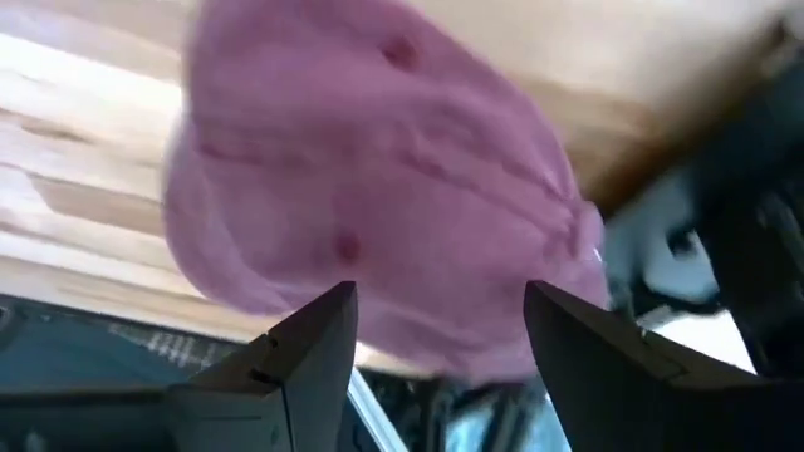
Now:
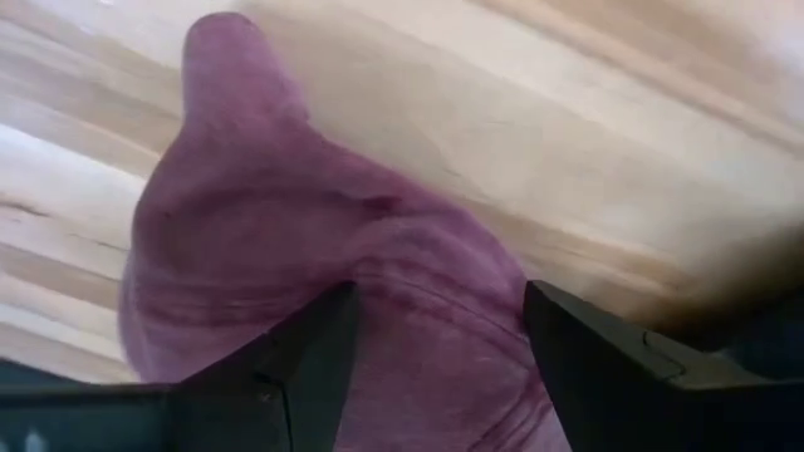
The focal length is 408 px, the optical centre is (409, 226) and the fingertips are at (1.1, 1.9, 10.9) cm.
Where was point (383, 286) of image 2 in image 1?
[410, 150]
